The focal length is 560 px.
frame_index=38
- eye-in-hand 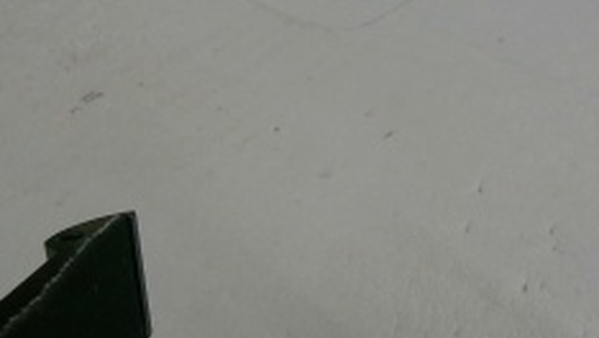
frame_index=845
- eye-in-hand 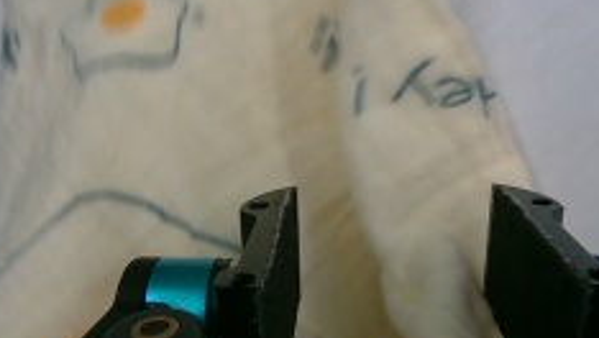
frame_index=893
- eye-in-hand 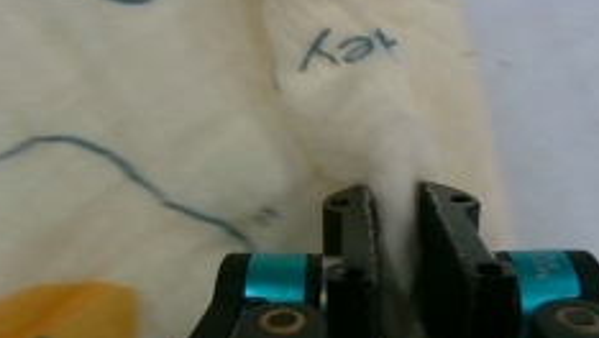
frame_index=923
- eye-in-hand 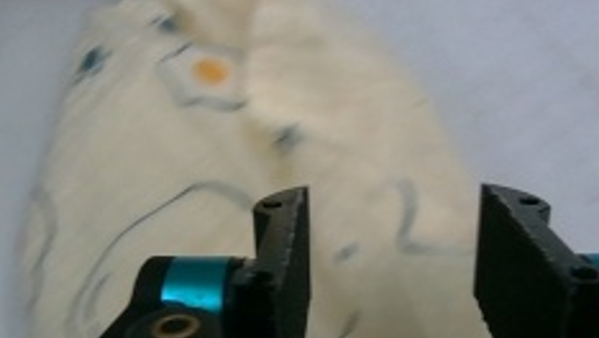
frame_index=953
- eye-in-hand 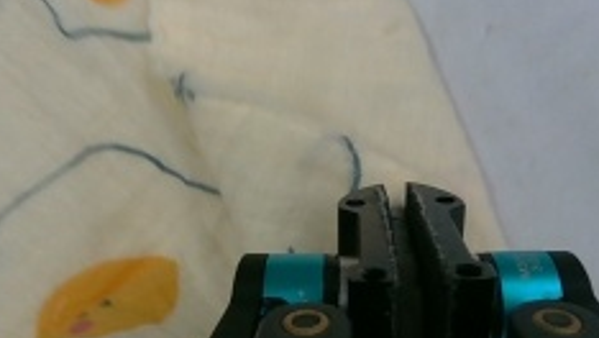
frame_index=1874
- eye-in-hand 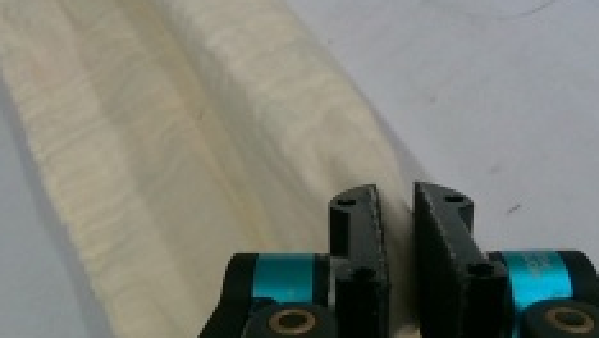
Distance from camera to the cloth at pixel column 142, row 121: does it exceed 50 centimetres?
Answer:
No.
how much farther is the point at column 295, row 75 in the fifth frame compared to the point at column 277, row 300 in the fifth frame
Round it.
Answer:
6 centimetres.
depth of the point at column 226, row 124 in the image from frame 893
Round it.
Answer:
12 centimetres.
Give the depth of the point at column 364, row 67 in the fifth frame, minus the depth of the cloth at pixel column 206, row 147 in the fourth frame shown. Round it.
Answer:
-3 centimetres.
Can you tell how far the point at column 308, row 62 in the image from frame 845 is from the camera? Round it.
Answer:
16 centimetres.
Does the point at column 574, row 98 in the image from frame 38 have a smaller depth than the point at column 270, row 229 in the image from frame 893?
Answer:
No.
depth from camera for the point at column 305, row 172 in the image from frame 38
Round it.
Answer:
21 centimetres.
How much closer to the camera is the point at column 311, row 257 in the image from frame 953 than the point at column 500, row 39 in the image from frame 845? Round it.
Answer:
6 centimetres.
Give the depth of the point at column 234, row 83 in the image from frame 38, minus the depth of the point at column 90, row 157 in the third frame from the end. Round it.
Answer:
7 centimetres.
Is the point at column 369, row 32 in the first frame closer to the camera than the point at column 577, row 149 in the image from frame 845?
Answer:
No.
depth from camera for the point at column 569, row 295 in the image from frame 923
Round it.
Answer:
7 centimetres.
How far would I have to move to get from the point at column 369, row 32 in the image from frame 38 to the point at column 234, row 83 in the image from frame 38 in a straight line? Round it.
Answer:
7 centimetres.
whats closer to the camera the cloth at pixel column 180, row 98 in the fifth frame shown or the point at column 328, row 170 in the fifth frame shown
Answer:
The point at column 328, row 170 in the fifth frame shown.
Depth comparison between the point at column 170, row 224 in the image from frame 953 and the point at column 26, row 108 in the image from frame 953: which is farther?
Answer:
The point at column 26, row 108 in the image from frame 953.
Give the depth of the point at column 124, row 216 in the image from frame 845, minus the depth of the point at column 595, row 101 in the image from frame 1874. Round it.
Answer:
-3 centimetres.
